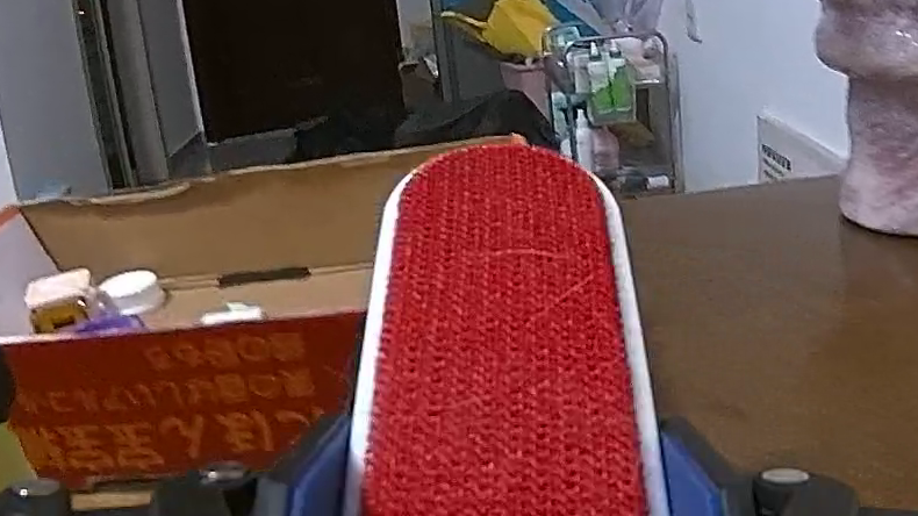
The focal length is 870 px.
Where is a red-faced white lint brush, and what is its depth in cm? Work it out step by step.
Position in the image: (503, 389)
Opposite edges: (353, 419), (653, 396)
Size in the image = √((653 − 353)² + (419 − 396)²) = 301 px
True size ≈ 4.9 cm
Depth = focal length × true size / size in the image = 870 × 4.9 / 301 = 14.2 cm
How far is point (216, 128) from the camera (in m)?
4.71
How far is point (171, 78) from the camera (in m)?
4.33
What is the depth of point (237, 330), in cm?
28.6
